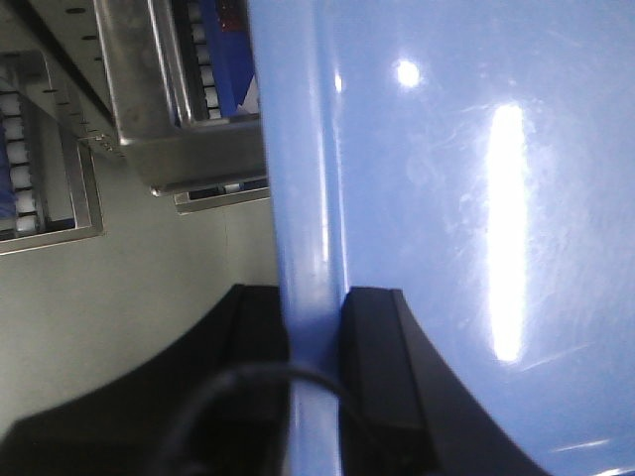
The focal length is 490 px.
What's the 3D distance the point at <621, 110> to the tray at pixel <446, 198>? It comes to 69 mm.
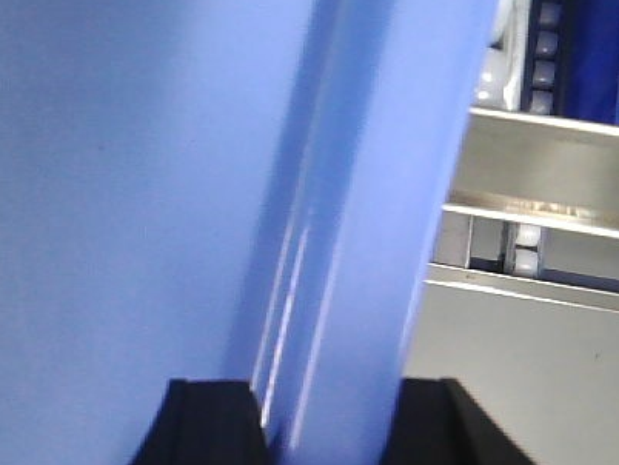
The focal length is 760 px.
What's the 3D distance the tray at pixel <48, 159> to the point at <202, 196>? It comes to 34 mm.
